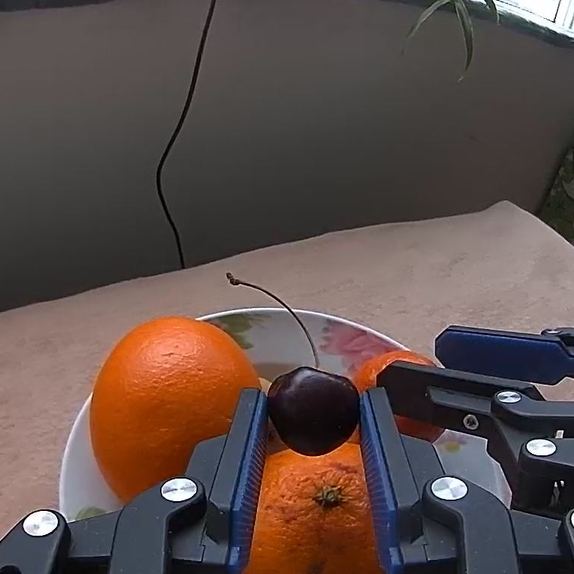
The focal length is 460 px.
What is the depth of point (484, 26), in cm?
46.0
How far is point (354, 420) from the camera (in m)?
0.119
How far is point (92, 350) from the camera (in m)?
0.229
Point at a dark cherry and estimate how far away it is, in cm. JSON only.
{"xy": [314, 412], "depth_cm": 11.5}
